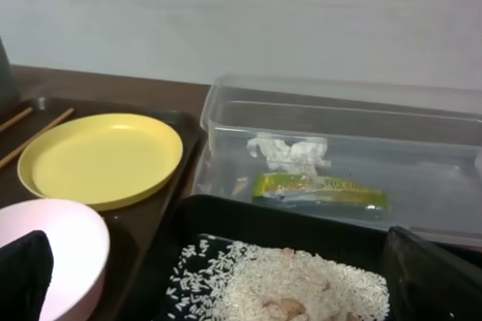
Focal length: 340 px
is the plate seen at (101,160) on the gripper's right side
Answer:
no
How far ahead, along the approach direction, is the small white bowl seen at (71,224) from the gripper fingers in metres?
Answer:
0.144
How far sideways must you move the gripper to be aligned with the small white bowl seen at (71,224) in metres?
Answer:
left by 0.113
How far into the scene is the plate seen at (101,160), counting from the camera in metres?
Answer:
0.405
